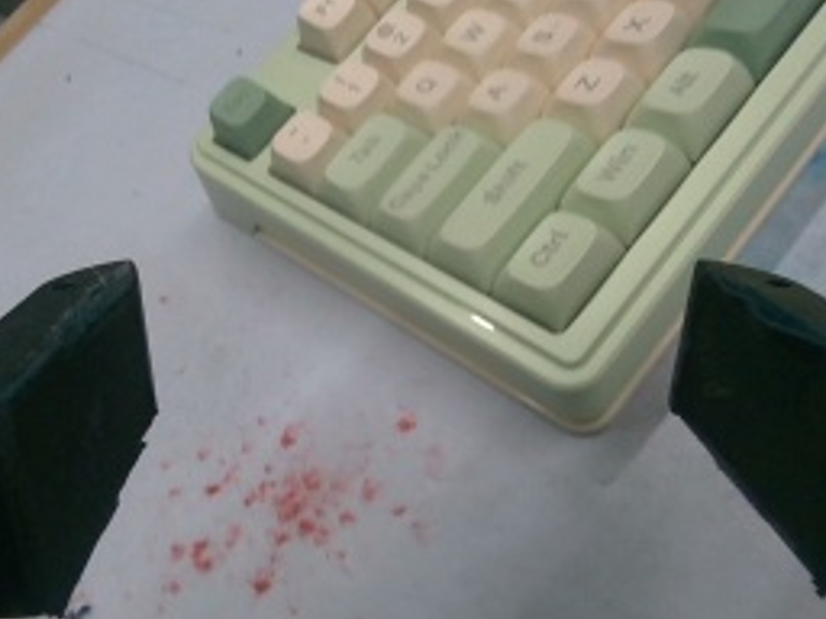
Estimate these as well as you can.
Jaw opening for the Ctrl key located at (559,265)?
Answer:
approximately 1.7cm
